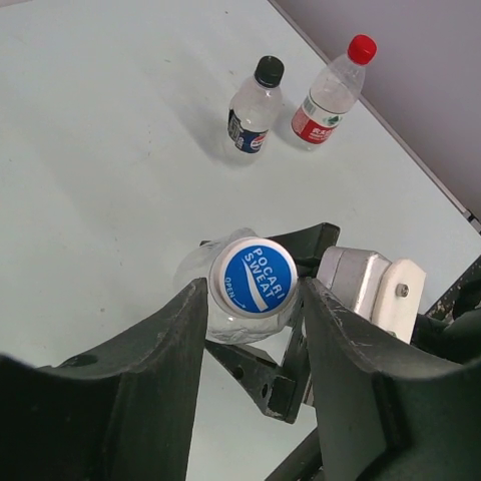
### Find the true width of the red cap at 362,49. Measure in cm. Number only.
3.1

### At what distance from the camera does the black cap at 269,72 appear? Measure in cm. Number only.
42.7

### how far away is the black cap at 269,72 from the red cap at 362,49
Measure in cm. Number only.
11.9

### will need to grip the bottle at 335,90, how wide is it
Measure in cm. Number only.
5.9

